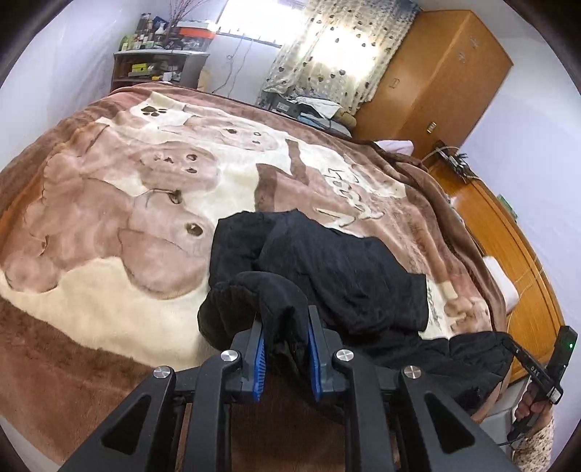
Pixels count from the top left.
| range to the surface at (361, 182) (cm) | 93 |
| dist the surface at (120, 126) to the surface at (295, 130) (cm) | 84 |
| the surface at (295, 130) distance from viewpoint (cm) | 104 |
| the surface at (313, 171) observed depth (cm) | 80 |
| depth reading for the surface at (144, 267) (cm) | 34 |
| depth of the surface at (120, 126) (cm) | 52 |
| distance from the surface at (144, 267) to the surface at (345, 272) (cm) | 36 |
